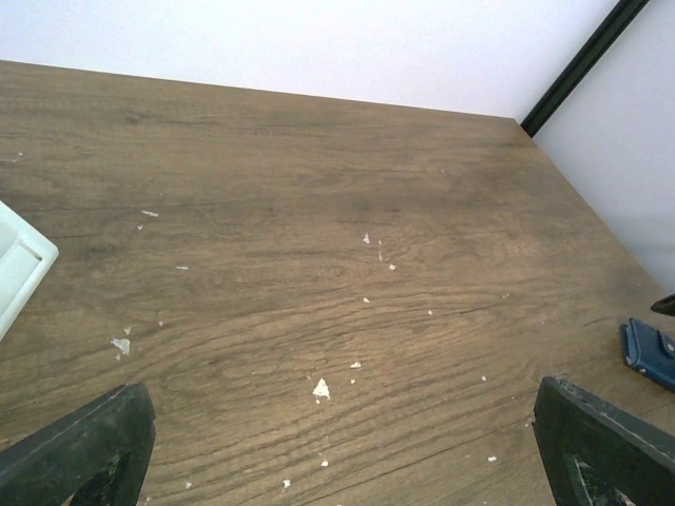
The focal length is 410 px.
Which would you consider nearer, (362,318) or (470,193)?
(362,318)

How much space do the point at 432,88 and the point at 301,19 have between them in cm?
27.9

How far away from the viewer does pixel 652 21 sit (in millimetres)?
690

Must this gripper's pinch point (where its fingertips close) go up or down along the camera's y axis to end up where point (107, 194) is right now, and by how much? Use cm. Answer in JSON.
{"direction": "up", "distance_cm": 9.5}

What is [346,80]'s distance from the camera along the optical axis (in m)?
0.646

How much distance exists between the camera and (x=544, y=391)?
0.091m

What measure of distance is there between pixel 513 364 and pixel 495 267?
139 millimetres

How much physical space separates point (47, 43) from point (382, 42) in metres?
0.430

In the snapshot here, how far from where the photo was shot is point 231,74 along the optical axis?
57.3cm

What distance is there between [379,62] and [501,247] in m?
0.340

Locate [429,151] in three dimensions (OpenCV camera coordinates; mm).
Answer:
(141, -169, 662)

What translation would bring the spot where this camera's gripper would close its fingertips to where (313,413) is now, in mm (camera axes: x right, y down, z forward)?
(-24, 94, 243)

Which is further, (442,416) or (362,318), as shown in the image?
(362,318)

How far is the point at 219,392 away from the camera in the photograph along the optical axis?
0.322 meters

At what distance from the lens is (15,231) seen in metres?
0.288

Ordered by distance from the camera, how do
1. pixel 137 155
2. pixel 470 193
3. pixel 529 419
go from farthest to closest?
pixel 470 193 → pixel 137 155 → pixel 529 419

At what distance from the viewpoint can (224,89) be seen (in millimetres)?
572

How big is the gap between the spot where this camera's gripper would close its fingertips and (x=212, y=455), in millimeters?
244

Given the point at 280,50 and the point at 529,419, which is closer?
the point at 529,419

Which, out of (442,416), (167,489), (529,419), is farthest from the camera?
(529,419)

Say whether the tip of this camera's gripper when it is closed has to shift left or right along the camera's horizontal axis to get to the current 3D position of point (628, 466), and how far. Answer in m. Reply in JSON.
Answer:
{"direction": "right", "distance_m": 0.045}

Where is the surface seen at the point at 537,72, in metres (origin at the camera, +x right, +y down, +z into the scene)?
(0.374, -0.353, 0.783)

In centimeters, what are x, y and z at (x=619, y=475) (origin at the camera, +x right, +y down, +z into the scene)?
(4.6, 3.6, 6.8)

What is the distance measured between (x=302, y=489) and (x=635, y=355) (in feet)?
1.462

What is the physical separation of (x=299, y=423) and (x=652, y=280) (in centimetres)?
63.5

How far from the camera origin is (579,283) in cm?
58.3

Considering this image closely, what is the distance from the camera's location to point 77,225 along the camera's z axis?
0.367 meters
